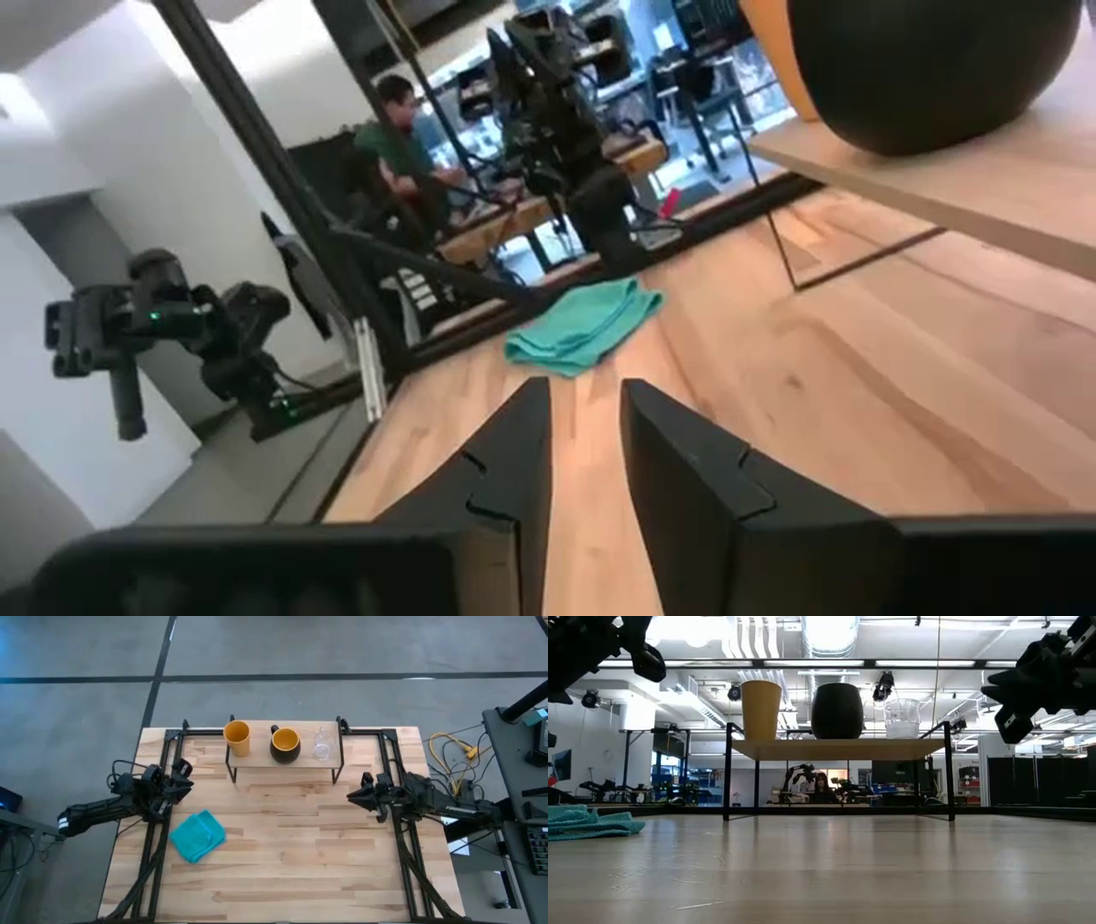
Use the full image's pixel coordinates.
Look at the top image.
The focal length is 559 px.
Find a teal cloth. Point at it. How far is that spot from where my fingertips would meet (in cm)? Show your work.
Where the fingertips would meet: pixel (600, 400), depth ≈ 10.9 cm
Teal cloth: pixel (584, 323), depth ≈ 64.3 cm
Ahead = object depth - fingertip depth = 64.3 - 10.9 = 53.4 cm
Right of the fingertips ≈ 3.4 cm
Down from the fingertips ≈ 0.0 cm
Total distance = sqrt(ahead^2 + right^2 + down^2) = sqrt(53.4^2 + 3.4^2 + 0.0^2) = 53.5 cm
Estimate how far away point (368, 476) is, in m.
0.581
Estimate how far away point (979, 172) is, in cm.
21.5
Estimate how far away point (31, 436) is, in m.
2.877
